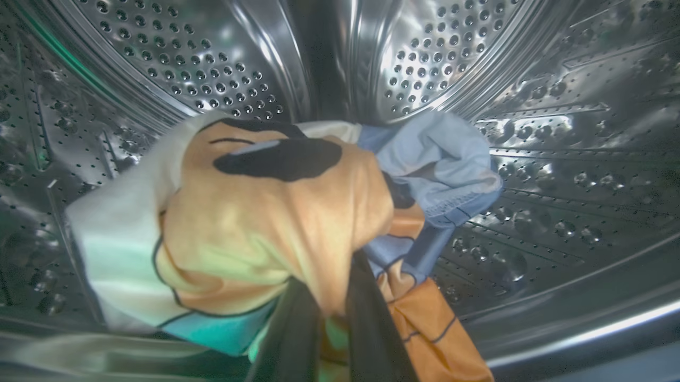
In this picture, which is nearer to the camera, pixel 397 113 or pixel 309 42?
pixel 309 42

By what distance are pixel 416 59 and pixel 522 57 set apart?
0.113 meters

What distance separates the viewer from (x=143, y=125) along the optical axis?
303 mm

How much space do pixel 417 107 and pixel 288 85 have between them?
6.44 inches

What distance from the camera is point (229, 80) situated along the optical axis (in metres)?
0.292

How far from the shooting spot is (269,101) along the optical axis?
0.307m

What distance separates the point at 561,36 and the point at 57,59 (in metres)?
0.497

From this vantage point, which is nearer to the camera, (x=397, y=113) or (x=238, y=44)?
(x=238, y=44)

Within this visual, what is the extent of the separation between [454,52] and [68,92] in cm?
41.2

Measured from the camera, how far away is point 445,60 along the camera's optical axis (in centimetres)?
30.1

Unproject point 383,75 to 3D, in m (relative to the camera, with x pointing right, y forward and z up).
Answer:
(0.054, 0.303, 0.128)

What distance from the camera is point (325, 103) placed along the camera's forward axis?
310 mm

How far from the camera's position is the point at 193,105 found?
0.310 metres

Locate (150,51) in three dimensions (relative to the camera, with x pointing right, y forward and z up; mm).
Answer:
(-195, 263, 139)

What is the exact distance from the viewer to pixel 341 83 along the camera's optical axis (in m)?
0.294

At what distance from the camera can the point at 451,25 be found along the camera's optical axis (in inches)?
10.90
